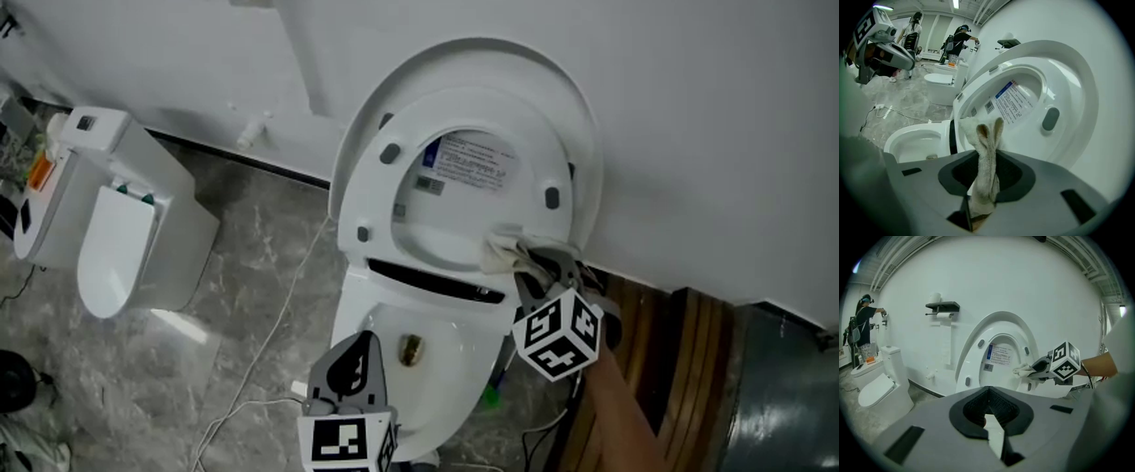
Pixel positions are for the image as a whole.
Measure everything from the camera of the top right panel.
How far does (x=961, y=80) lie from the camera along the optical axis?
85.0 cm

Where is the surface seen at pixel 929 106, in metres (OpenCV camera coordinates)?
(-0.932, -0.172, 0.914)

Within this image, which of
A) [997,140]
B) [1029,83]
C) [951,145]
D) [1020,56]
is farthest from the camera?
[951,145]

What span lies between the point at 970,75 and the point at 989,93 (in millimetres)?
1522

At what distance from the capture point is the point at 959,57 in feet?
5.829

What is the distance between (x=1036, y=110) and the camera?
10.8 centimetres

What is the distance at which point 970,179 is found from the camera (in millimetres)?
72

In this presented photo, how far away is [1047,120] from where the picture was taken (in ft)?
0.278

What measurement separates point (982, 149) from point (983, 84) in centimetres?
21.1

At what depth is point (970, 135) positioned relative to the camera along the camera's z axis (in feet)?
0.346

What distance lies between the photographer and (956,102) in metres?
0.314

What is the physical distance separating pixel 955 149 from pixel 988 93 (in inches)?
11.44

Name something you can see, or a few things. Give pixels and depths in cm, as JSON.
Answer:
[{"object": "cloth", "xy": [986, 157], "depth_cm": 8.8}]

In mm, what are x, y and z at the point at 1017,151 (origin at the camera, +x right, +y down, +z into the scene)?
(52, 59, 108)

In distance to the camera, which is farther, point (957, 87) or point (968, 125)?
point (957, 87)

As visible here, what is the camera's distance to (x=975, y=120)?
4.60 inches

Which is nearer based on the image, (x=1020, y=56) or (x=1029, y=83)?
(x=1029, y=83)

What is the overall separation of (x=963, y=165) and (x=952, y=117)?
1.186 feet
